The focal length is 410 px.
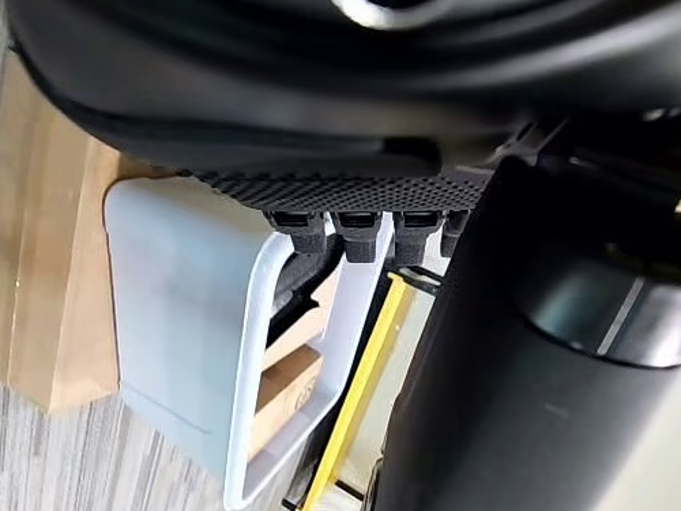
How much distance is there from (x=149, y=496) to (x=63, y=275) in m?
0.89

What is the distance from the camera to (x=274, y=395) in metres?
0.71

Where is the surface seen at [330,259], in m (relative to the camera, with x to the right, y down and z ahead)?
(-0.016, 0.008, 0.704)

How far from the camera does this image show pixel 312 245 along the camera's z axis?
16.1 cm

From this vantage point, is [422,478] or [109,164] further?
[109,164]

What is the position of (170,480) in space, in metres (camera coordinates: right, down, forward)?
(-0.508, 0.680, 1.265)

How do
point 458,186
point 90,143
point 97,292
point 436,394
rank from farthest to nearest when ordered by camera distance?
point 97,292 → point 90,143 → point 458,186 → point 436,394

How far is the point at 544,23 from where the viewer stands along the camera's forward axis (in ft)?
0.14

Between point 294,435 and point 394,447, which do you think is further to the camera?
point 294,435

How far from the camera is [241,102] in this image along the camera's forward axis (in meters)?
0.06

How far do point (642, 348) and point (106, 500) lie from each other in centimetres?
133.4

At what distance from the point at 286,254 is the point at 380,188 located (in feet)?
1.36

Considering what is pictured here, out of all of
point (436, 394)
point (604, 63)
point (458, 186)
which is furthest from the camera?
point (458, 186)

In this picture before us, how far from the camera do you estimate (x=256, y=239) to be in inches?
19.67

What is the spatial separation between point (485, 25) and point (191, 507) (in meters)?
1.72

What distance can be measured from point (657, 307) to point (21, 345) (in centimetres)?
82.4

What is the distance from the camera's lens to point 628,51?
4.1 cm

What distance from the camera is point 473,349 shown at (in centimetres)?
5.7

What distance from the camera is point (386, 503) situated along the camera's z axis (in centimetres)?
8.0

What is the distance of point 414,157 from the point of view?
6.2 centimetres

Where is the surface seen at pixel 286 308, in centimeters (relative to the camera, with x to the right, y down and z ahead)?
(-8.2, 8.3, 64.9)

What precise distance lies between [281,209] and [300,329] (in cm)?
62.9

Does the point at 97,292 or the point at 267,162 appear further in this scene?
the point at 97,292
